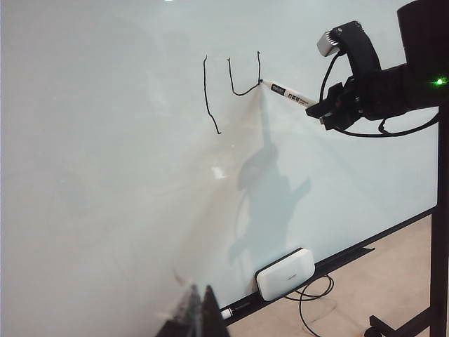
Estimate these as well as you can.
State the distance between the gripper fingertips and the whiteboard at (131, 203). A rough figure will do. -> 0.43 metres
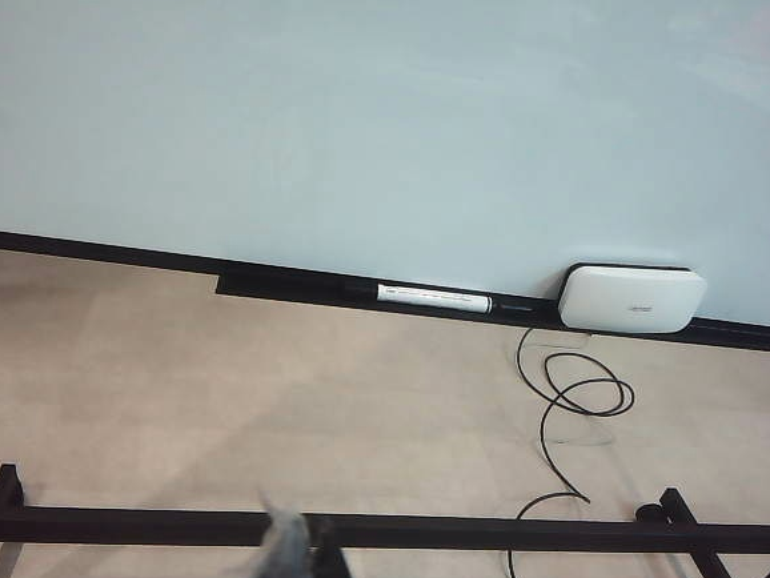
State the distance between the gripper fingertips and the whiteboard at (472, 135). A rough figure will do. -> 0.43 metres
